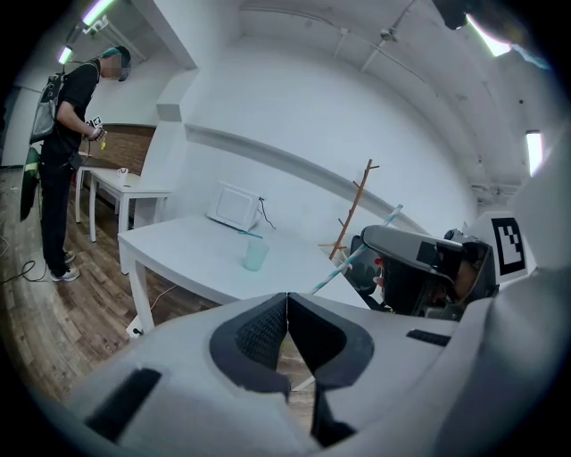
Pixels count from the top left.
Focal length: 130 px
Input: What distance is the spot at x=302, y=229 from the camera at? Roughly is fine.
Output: 141 centimeters or so.
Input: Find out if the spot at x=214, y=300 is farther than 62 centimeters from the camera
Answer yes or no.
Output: No
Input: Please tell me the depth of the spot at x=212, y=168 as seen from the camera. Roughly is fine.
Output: 126 centimeters.
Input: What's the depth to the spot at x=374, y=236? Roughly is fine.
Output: That's 13 centimeters.
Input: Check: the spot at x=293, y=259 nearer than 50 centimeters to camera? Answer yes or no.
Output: No
